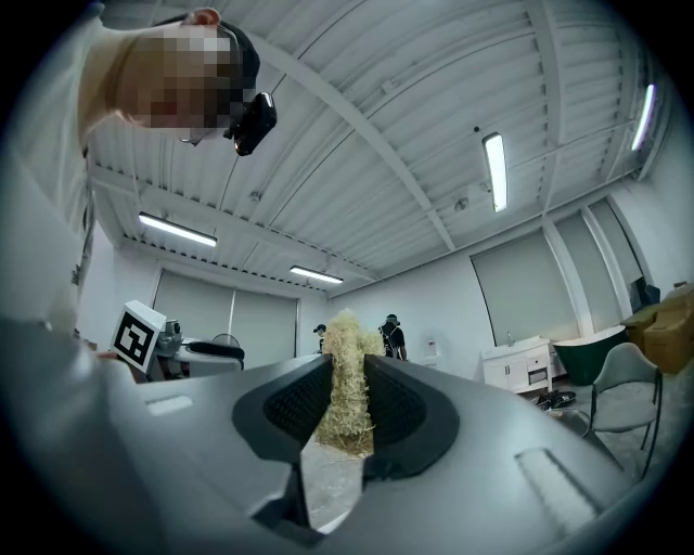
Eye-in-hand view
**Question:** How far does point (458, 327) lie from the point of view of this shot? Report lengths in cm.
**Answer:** Somewhere near 250.6 cm.

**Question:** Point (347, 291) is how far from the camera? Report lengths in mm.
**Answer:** About 4483 mm from the camera.

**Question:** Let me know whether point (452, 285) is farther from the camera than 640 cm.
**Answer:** No

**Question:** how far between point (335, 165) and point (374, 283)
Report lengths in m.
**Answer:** They're about 3.021 m apart.

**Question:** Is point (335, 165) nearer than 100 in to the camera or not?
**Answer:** Yes

